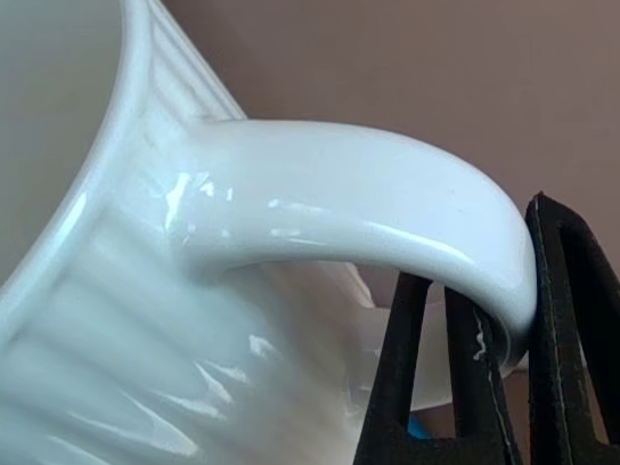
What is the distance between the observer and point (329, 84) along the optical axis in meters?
0.395

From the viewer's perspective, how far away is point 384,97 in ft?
1.263

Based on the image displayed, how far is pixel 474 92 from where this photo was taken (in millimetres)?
355

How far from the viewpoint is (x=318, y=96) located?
406 mm

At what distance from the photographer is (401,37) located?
34.6 cm

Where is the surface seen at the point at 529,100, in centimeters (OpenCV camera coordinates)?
(10.7, -6.4, 34.5)

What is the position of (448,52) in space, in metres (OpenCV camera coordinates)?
(0.066, -0.085, 0.342)

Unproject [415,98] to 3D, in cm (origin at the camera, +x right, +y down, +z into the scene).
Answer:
(5.5, -6.9, 37.5)

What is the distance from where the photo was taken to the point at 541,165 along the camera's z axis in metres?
0.376

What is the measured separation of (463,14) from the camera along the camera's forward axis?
0.321 metres

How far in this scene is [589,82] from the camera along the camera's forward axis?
12.72 inches

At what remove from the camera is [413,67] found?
1.175ft
